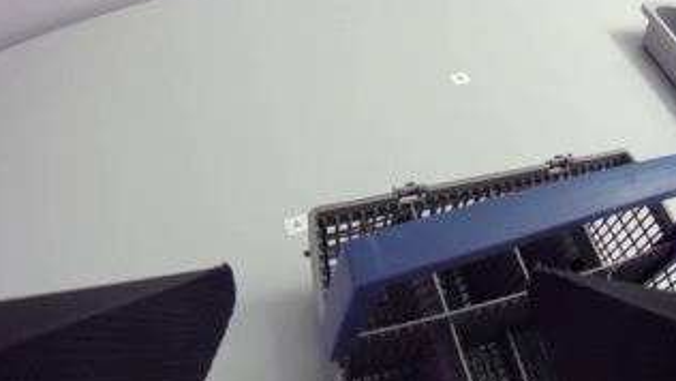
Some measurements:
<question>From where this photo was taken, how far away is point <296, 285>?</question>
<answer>approx. 363 mm</answer>
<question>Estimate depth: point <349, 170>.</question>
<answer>approx. 422 mm</answer>
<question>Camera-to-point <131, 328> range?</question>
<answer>approx. 70 mm</answer>
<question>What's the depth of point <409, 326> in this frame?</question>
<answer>approx. 232 mm</answer>
